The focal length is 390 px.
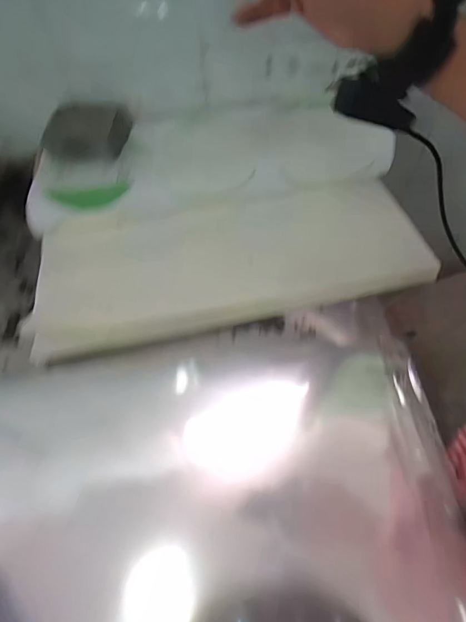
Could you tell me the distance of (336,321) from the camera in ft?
1.53

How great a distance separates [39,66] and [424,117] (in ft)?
1.55

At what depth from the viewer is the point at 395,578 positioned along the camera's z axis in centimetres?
41.1

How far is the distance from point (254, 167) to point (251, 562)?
19.68 inches

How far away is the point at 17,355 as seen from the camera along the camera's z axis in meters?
0.45

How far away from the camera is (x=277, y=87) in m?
0.57

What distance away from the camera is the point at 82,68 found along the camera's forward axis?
698 mm

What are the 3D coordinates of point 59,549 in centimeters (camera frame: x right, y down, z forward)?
(-18.4, 25.3, 41.5)

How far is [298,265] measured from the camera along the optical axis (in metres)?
0.50

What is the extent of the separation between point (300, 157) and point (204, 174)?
132 millimetres

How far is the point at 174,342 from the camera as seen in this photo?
466 millimetres

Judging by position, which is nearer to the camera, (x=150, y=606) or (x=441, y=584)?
(x=441, y=584)

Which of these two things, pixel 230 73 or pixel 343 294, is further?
pixel 230 73

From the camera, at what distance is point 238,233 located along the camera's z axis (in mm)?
521

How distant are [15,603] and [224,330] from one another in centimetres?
32.6

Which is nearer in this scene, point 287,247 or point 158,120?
point 287,247

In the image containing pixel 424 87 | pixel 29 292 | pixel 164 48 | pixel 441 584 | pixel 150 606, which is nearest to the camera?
pixel 424 87

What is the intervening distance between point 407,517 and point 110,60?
30.88 inches

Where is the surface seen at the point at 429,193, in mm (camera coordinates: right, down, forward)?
(414, -248, 824)

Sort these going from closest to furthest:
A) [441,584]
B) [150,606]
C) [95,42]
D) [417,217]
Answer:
1. [441,584]
2. [150,606]
3. [95,42]
4. [417,217]

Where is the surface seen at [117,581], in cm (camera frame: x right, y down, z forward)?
(-12.5, 29.2, 42.3)

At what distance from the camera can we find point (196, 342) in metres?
0.47

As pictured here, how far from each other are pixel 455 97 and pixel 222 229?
0.29m
